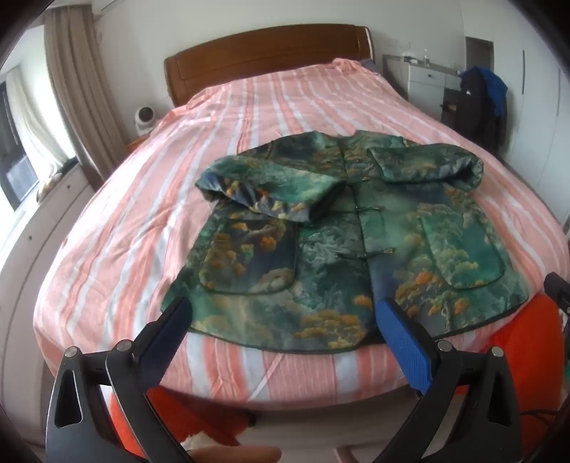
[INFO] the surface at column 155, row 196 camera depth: 50 centimetres.
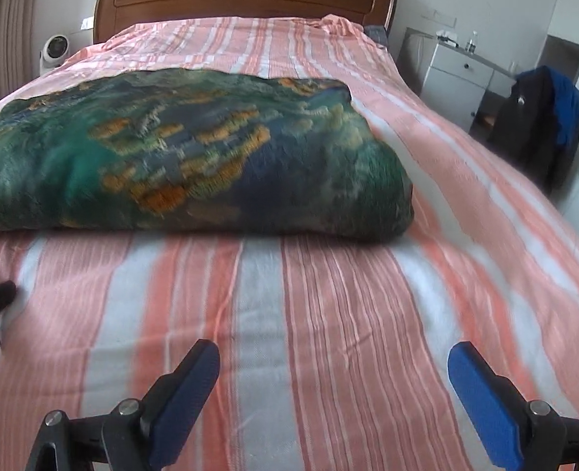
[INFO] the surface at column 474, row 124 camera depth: 156 centimetres.
